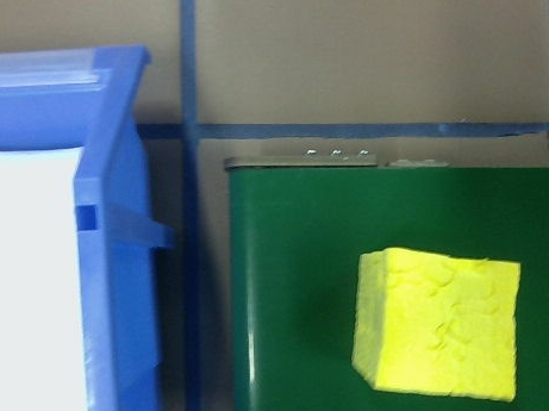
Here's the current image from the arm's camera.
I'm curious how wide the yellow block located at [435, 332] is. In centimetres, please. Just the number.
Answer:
7.7
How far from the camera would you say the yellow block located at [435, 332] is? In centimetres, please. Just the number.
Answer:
24.4
